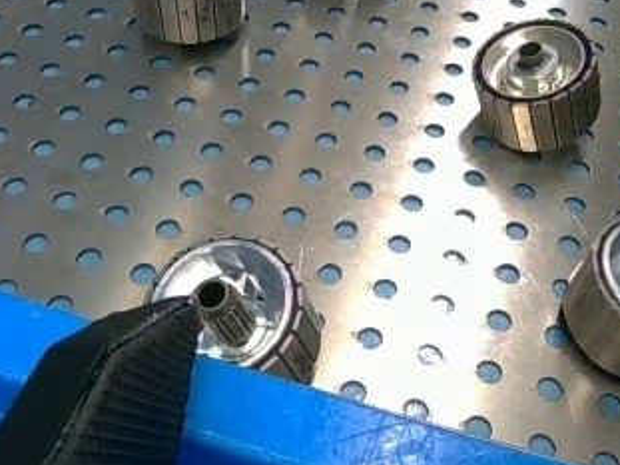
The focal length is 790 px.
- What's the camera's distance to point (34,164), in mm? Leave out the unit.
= 234
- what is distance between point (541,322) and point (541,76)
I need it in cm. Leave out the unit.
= 7.4
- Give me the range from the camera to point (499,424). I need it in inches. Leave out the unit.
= 7.3
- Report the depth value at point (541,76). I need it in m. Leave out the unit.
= 0.226
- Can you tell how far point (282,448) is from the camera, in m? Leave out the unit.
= 0.108
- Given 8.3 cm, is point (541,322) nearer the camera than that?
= nope
